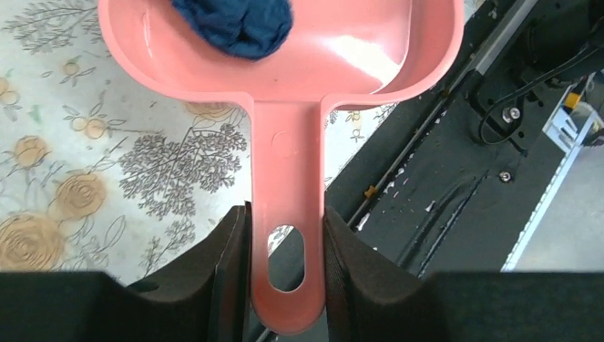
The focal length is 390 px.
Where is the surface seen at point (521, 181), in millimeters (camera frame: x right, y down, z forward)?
(189, 9, 341)

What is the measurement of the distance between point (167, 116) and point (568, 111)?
1.194 feet

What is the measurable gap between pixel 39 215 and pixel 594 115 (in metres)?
0.48

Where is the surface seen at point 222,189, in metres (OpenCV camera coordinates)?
(-0.054, 0.012, 0.265)

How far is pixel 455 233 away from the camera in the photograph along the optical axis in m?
0.31

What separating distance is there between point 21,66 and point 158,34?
133mm

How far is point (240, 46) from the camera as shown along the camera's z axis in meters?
0.16

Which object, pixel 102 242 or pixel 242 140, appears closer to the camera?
pixel 102 242

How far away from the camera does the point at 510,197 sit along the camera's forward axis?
0.33m

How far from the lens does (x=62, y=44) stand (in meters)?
0.24

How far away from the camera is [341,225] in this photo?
0.12m

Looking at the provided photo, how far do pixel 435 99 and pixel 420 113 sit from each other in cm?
2.2

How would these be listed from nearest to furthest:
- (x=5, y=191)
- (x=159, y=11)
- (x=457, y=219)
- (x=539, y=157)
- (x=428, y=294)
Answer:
(x=428, y=294) < (x=159, y=11) < (x=5, y=191) < (x=457, y=219) < (x=539, y=157)

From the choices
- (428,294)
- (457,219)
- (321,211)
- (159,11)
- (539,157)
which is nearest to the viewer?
(428,294)

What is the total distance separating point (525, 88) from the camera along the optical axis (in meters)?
0.35

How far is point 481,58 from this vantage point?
35.2cm

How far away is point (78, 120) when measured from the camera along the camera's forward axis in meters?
0.24

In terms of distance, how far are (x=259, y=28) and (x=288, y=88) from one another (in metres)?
0.03

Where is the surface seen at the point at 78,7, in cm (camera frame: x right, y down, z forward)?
(-14.8, -10.8, 25.1)

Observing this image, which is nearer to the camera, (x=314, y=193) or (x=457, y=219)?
(x=314, y=193)

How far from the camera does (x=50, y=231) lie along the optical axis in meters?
0.23

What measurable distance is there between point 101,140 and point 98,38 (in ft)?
0.23

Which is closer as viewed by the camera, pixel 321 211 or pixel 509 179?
pixel 321 211
